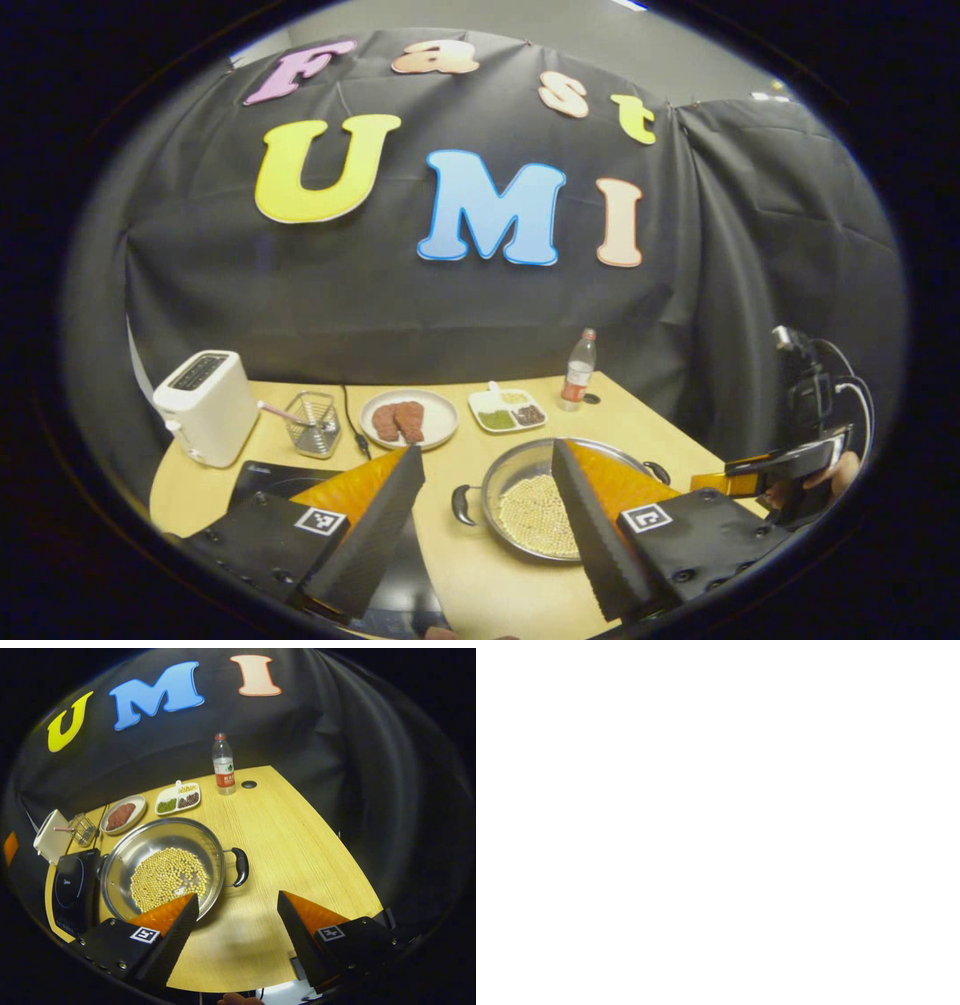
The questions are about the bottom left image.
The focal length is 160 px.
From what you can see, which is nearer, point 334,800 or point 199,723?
point 199,723

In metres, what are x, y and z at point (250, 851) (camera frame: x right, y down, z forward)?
(0.026, 0.061, 0.340)

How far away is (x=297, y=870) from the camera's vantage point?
0.288 metres

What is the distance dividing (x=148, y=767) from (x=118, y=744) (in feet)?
0.604

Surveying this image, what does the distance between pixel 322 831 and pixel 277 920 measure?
0.835 ft

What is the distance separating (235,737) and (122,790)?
558 millimetres

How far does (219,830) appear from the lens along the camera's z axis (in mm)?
401

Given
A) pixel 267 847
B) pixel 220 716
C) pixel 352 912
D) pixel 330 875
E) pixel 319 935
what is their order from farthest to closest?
1. pixel 220 716
2. pixel 267 847
3. pixel 330 875
4. pixel 352 912
5. pixel 319 935

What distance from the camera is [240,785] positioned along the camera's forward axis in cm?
55.8

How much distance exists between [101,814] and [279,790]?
2.545 feet

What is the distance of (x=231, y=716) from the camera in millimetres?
455

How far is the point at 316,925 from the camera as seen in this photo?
0.248ft

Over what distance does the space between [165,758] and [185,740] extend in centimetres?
11.3

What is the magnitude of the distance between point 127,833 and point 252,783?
480 millimetres

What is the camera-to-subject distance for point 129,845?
31.8cm

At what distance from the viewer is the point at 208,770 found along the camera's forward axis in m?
0.630

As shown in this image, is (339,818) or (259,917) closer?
(259,917)

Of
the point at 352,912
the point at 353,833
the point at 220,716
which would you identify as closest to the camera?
the point at 352,912

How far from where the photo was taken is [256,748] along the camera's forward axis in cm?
58.9

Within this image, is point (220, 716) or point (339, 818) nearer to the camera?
point (220, 716)

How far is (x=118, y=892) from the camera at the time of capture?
23.9 centimetres

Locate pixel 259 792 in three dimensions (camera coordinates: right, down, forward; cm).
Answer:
(7.1, -12.7, 51.2)

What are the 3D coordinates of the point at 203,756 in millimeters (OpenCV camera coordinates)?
(-137, -318, 573)
